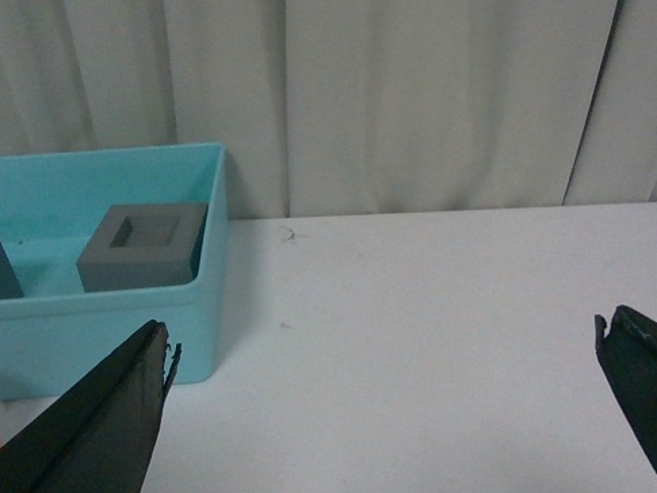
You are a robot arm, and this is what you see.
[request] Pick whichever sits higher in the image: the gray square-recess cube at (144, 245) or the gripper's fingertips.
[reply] the gray square-recess cube at (144, 245)
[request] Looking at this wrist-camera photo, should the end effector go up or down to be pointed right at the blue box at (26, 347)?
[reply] down
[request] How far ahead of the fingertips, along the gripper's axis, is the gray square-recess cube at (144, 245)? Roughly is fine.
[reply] approximately 299 millimeters
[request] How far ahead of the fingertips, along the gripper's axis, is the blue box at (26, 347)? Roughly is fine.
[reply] approximately 199 millimeters
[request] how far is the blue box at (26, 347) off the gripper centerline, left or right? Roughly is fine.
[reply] left by 216 millimeters
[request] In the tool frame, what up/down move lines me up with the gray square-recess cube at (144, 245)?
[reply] down by 188 millimeters
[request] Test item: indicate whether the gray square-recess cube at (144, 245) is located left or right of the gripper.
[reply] left
